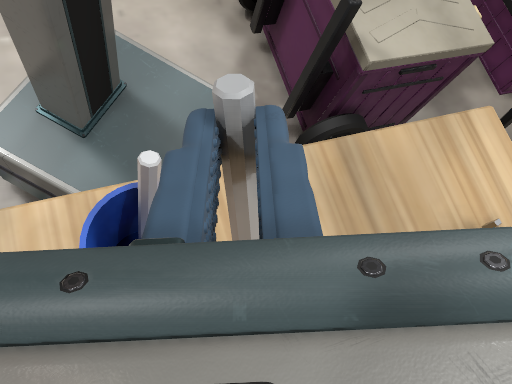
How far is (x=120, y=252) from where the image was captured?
0.255ft

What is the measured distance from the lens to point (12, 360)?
0.060m

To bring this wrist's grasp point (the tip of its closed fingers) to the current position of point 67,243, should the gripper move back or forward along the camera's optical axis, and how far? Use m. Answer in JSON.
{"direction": "forward", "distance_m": 0.213}

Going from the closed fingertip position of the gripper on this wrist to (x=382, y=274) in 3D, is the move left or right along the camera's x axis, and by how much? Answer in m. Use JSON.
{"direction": "right", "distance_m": 0.028}

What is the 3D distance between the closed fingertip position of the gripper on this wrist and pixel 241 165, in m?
0.013

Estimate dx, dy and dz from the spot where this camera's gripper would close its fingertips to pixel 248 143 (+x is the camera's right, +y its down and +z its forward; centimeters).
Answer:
(0.4, 0.6, -0.6)

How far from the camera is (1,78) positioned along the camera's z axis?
1.277 metres

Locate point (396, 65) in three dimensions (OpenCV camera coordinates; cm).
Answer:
(35.5, -32.0, 108.0)

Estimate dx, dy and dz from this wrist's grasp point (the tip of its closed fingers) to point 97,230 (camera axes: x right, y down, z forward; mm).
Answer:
(-108, 51, 148)

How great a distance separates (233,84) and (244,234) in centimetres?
7.6

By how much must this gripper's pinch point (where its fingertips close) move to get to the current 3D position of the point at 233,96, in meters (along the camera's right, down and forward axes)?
(0.000, -0.008, -0.022)

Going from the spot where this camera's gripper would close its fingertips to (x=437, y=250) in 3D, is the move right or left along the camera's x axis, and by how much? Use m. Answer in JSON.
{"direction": "right", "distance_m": 0.039}

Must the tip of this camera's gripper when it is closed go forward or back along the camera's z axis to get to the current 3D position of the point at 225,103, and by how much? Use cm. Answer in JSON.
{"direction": "back", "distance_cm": 2.0}

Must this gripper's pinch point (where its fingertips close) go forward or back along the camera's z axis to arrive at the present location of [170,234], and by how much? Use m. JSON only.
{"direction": "back", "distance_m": 0.063}

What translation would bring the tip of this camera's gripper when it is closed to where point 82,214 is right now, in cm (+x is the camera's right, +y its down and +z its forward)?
(-15.0, 4.4, 22.5)

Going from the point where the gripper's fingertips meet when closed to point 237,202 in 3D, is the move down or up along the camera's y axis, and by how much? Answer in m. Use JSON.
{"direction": "down", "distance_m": 0.028}

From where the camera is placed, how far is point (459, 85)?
169.9 centimetres

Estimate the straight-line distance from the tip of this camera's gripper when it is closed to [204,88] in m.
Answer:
0.998
